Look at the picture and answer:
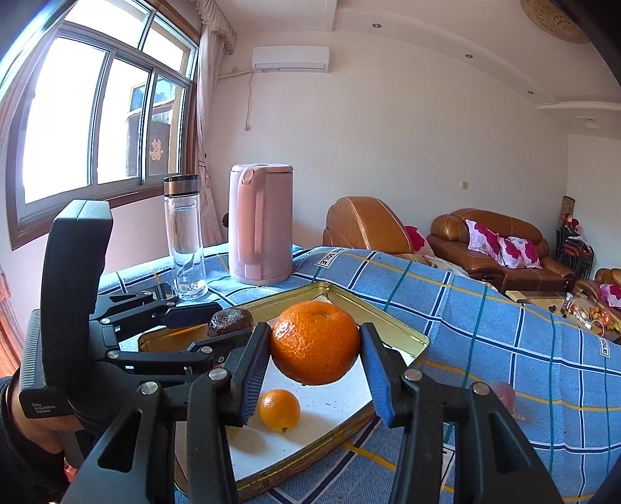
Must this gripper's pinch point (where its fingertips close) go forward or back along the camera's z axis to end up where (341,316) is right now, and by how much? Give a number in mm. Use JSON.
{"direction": "back", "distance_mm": 18}

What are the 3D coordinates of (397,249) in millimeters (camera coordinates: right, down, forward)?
(434, -89, 1182)

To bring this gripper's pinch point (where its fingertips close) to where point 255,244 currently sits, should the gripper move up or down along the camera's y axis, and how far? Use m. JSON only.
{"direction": "up", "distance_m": 0.074}

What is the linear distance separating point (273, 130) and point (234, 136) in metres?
0.42

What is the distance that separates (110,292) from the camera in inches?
13.03

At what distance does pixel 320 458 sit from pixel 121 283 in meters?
0.45

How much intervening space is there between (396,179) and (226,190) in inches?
72.85

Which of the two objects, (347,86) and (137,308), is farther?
(347,86)

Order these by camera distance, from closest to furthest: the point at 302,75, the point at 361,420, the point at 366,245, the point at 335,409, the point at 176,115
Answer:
1. the point at 361,420
2. the point at 335,409
3. the point at 366,245
4. the point at 176,115
5. the point at 302,75

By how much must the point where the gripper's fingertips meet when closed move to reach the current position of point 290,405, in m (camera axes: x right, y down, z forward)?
(-0.021, 0.081, 0.048)

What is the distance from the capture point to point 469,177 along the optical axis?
7.396 feet

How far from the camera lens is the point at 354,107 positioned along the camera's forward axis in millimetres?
2040

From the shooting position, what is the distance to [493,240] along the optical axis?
6.187ft

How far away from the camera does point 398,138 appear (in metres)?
2.15

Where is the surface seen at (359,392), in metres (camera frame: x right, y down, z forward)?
(0.050, 0.134, 0.227)

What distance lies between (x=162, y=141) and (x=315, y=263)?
203.7cm

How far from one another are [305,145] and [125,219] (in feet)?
5.93

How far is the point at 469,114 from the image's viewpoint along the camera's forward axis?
1.95m

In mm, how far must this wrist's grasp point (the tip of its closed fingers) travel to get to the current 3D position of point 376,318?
201

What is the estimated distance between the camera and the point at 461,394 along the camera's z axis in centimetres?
6.3

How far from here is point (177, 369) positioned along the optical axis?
11.2cm

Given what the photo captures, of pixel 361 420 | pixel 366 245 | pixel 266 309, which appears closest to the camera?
pixel 361 420

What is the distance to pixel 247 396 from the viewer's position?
0.07m

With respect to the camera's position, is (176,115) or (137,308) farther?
(176,115)

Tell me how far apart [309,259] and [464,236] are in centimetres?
220.8

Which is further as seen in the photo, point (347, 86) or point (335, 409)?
point (347, 86)

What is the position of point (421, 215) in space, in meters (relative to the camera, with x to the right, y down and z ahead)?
(1.217, -0.584, 2.456)
